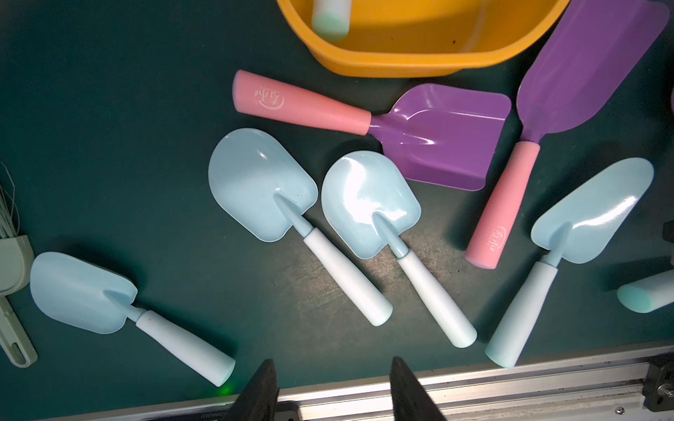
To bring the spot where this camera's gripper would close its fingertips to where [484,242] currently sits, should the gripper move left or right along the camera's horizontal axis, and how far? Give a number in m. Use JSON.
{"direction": "right", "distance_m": 0.131}

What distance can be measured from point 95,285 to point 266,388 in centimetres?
24.8

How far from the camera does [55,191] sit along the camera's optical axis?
213 mm

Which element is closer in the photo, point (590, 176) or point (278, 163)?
point (278, 163)

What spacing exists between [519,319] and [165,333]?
35.2cm

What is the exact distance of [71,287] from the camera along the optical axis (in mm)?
220

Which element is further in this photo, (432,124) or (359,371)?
(359,371)

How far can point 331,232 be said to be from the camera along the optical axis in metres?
0.23

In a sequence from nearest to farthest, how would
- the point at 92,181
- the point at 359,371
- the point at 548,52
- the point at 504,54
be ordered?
the point at 504,54
the point at 548,52
the point at 92,181
the point at 359,371

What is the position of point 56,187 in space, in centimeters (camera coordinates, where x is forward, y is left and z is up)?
(21.2, 25.0, 2.9)

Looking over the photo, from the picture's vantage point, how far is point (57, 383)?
0.904 feet

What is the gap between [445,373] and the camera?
27.8 centimetres

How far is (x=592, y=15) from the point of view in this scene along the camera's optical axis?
0.17 meters

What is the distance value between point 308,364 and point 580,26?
1.198ft

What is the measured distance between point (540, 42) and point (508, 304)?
0.741 feet

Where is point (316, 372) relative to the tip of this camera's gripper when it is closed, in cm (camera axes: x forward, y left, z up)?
(17.9, 2.1, -11.4)

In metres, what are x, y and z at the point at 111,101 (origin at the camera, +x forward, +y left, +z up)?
(0.194, 0.183, 0.093)

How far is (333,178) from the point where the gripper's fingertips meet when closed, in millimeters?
134

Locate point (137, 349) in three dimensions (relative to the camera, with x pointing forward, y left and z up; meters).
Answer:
(0.262, 0.219, -0.134)

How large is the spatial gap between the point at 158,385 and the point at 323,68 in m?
0.37

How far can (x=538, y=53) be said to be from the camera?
187mm

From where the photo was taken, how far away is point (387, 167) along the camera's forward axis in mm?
193

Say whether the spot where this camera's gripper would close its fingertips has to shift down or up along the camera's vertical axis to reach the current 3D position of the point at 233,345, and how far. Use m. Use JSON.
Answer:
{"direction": "down", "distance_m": 0.079}

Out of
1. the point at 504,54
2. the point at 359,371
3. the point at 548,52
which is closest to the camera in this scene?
the point at 504,54

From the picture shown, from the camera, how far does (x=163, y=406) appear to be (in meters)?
0.29

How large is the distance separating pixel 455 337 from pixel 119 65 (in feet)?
1.20

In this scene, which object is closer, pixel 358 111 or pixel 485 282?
pixel 358 111
